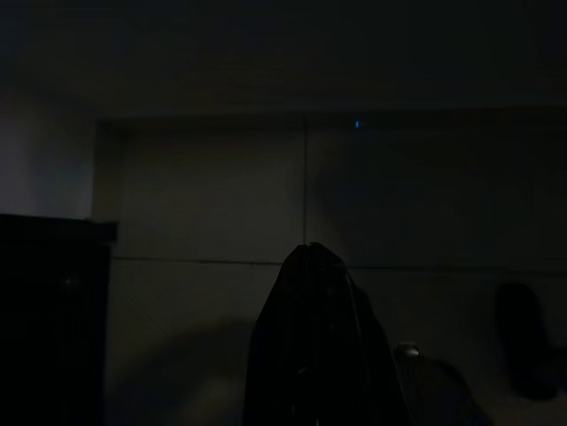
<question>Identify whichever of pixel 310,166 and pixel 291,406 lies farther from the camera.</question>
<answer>pixel 310,166</answer>
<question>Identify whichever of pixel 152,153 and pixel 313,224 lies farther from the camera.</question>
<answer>pixel 152,153</answer>
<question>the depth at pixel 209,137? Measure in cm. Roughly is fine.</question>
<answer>80</answer>
